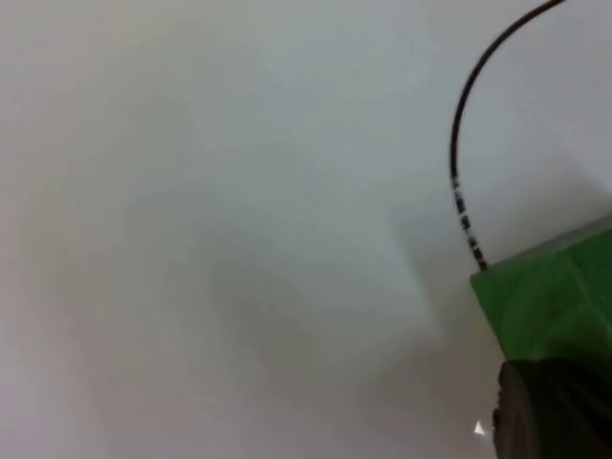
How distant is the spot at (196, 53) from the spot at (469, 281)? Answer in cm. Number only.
9.8
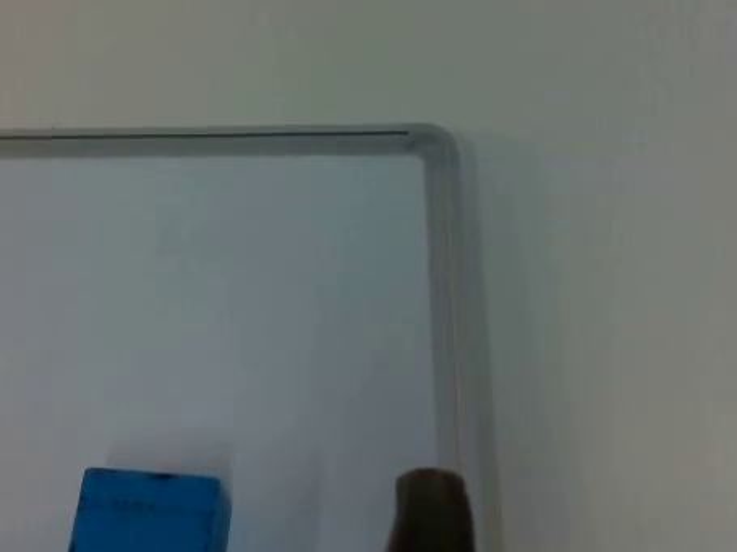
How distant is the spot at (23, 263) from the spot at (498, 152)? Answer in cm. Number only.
23.4
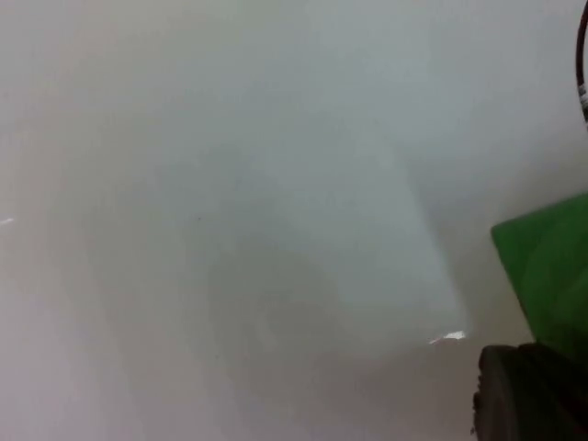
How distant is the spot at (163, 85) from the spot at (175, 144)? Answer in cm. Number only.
1.7
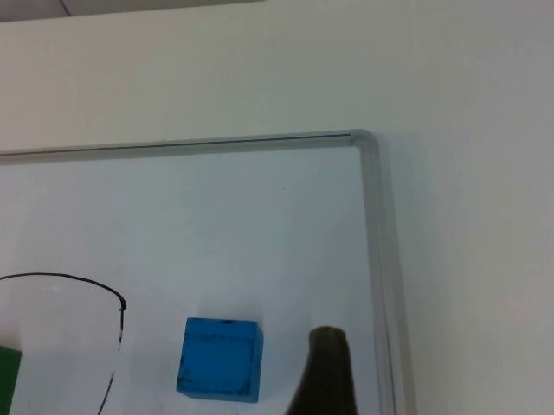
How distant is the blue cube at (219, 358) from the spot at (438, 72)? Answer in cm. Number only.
34.4
